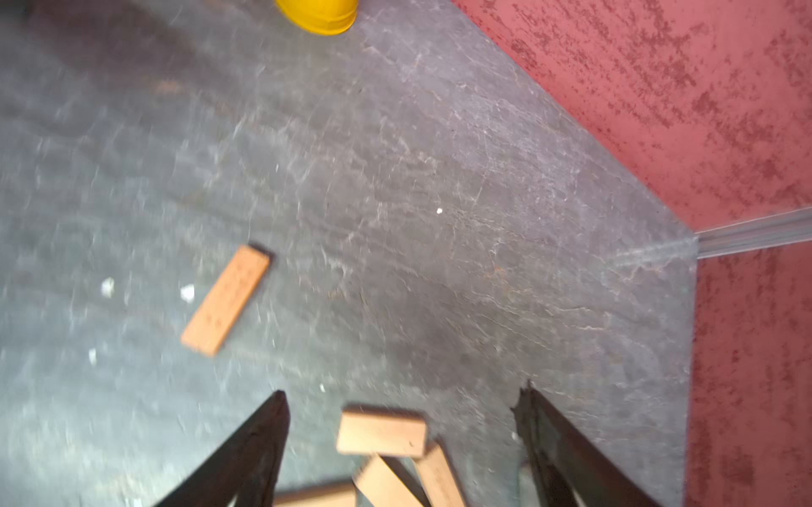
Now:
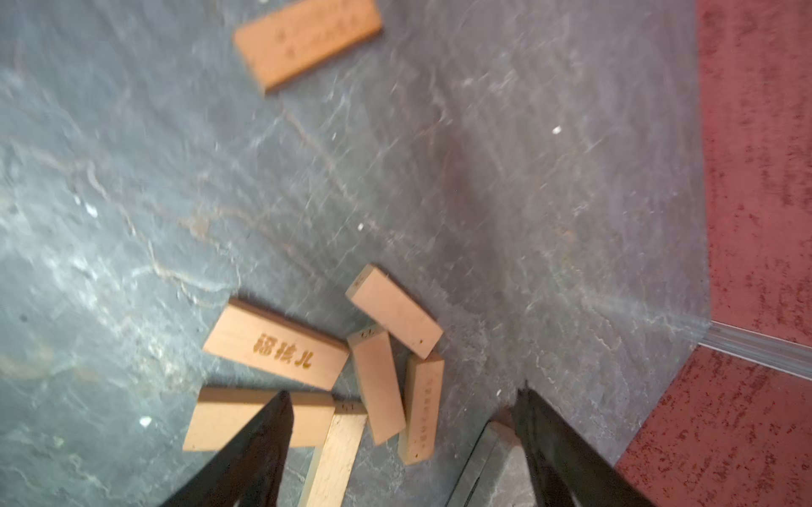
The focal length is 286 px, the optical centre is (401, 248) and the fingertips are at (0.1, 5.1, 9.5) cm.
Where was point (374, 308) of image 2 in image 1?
[358, 444]
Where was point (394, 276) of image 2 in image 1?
[366, 405]
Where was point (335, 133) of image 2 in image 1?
[273, 339]
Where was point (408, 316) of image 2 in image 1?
[389, 432]
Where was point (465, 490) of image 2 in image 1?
out of view
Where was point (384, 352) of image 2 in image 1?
[384, 472]
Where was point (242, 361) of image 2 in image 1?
out of view
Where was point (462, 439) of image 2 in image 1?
[503, 498]
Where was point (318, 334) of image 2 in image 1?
[326, 490]
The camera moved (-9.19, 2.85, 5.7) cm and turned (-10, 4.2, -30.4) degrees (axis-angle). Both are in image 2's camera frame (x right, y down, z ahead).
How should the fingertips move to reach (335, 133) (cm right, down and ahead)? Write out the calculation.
Same point in image 1: (273, 339)
Lens distortion: small
Without the rotation = (273, 339) rotated by (10, -4.2, 30.4) degrees = (234, 208)
Shift in x = 234 - 335 = -101 px
Pixels from centre = 234 - 401 = -167 px
Depth = (focal length * move right - pixels from centre * move ahead) / shift = (286 * (-9.19) - (-167) * 5.7) / (-101) = (-2628.34 - (-951.9)) / (-101) = -1676.44 / (-101) = 16.6 cm
Right of the camera: about -3.8 cm
Down from the camera: about -6.3 cm
Offset = (right, down, depth) - fingertips = (-3.8, -6.3, 16.6) - (0.1, 5.1, 9.5) = (-3.9, -11.4, 7.1) cm
Between the fingers? no
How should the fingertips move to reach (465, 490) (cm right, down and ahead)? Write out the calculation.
Same point in image 1: out of view, so can't triangulate
Depth: about 24.9 cm
Right of the camera: about 5.6 cm
Down from the camera: about 19.8 cm
Offset = (right, down, depth) - fingertips = (5.6, 19.8, 24.9) - (0.1, 5.1, 9.5) = (5.5, 14.7, 15.4) cm
Between the fingers? no
